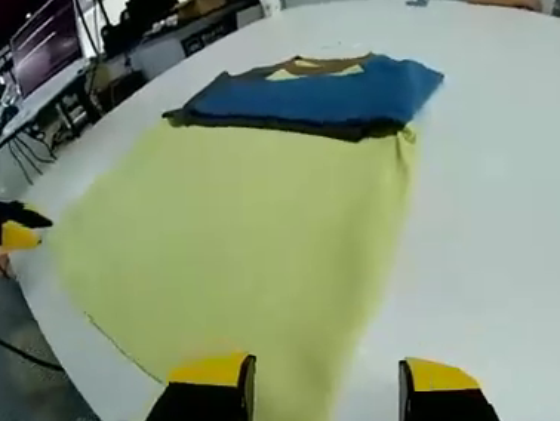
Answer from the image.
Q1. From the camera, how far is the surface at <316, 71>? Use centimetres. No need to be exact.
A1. Approx. 39 cm

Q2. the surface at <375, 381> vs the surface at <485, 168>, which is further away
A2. The surface at <485, 168>

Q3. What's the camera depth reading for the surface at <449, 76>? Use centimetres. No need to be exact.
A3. Approx. 32 cm

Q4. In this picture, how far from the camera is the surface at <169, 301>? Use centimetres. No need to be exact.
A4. Approx. 20 cm

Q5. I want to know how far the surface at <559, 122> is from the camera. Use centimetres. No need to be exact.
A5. Approx. 21 cm

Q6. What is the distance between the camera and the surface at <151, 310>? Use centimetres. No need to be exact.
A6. Approx. 20 cm

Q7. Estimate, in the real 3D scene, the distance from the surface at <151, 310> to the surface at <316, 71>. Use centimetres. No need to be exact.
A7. Approx. 35 cm

